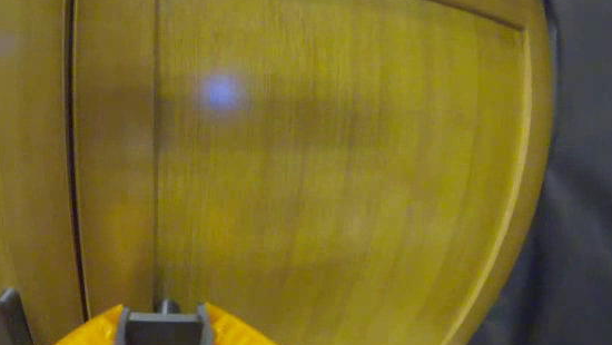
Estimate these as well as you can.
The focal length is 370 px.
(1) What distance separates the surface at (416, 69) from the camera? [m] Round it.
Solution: 0.16m
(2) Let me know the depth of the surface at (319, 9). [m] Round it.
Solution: 0.14m
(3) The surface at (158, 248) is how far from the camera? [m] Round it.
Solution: 0.14m
